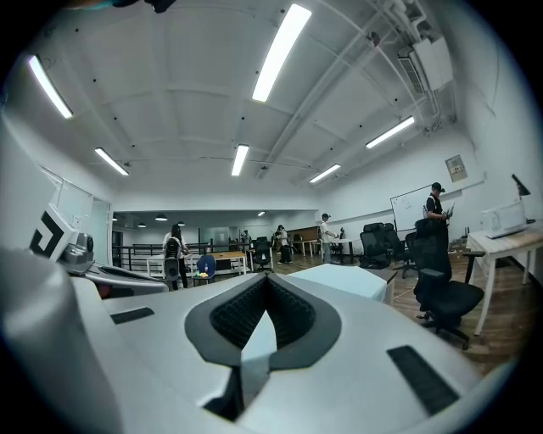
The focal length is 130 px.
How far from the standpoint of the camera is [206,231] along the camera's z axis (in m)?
5.58

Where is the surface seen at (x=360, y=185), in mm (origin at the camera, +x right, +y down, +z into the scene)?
(3074, -936, 3718)

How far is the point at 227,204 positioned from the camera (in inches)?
163.56

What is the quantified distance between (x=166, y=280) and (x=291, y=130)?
5047 millimetres

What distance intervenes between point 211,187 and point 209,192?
7.22 inches

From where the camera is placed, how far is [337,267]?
1.16m

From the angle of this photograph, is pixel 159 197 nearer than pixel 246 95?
No

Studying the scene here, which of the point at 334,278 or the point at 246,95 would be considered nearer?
the point at 334,278

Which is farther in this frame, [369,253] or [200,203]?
[200,203]

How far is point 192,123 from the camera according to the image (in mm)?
2246

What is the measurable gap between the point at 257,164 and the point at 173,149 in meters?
2.54

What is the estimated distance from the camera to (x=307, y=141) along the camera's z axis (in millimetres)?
3029

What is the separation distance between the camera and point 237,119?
237.7cm

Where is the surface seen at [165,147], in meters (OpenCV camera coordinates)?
(-2.762, -1.773, 2.668)

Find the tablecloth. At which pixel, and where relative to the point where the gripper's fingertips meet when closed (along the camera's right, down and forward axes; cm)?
[356,278], offset (66.3, 43.2, 67.6)

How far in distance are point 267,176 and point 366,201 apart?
3.55 m

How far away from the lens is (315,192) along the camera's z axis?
5597 millimetres

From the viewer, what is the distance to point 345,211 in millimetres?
4331
